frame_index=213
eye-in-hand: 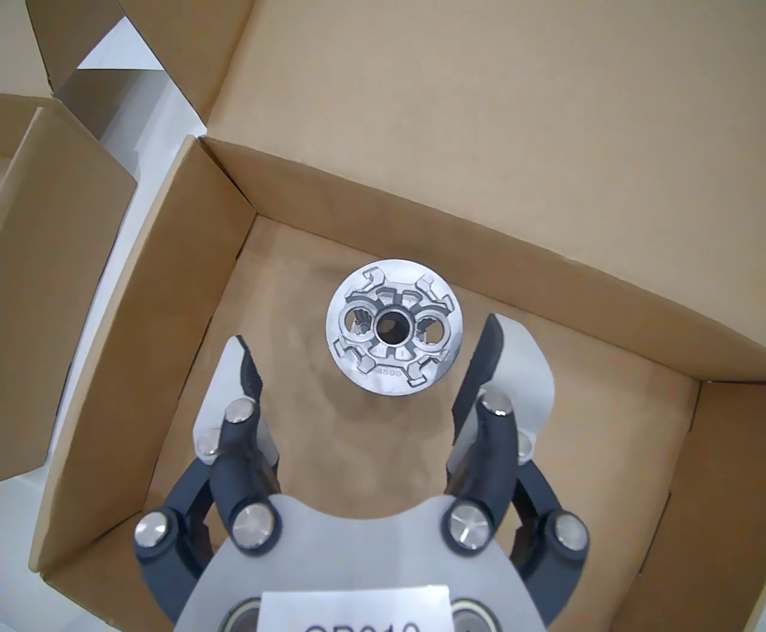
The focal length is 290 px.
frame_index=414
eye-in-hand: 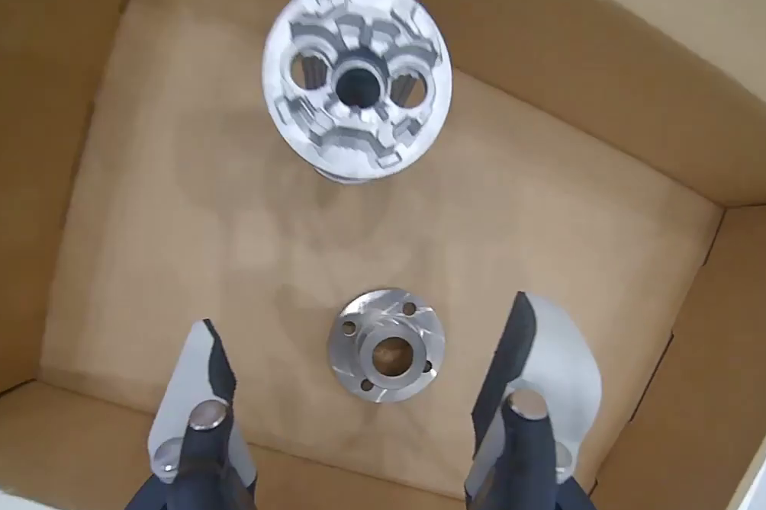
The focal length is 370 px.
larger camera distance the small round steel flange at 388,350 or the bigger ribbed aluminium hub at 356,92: The small round steel flange.
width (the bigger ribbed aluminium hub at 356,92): 56 mm.
